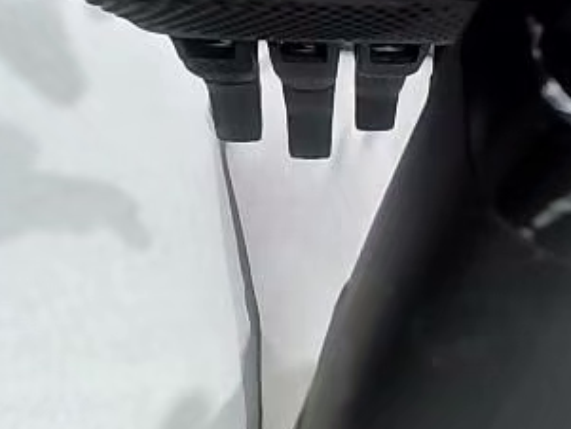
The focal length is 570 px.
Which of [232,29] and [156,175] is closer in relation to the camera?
[232,29]

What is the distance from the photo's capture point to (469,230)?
71 millimetres

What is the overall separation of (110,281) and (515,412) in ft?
0.873

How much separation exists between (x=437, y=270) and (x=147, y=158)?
0.266 meters

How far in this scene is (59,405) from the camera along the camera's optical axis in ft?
0.993

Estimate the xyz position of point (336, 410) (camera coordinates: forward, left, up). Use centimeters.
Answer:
(9.8, -0.9, -3.2)

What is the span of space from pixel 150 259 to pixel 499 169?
0.936 feet

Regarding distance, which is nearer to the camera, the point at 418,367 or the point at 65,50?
the point at 418,367

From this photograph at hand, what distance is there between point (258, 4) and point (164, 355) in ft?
0.968

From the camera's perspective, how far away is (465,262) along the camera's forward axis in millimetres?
73

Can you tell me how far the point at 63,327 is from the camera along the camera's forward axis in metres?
0.303

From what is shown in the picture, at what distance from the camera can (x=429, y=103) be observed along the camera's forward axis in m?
0.077

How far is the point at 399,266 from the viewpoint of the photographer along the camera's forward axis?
8.2cm

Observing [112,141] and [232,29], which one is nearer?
[232,29]

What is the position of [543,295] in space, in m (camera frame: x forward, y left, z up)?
(0.069, -0.032, -0.010)

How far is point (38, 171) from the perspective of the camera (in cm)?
27.9

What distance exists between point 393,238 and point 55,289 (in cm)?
25.1

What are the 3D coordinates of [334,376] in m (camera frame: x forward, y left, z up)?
(0.098, -0.009, -0.026)

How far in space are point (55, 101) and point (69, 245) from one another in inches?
2.75

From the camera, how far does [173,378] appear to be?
0.355 m

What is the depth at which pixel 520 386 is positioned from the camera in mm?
77
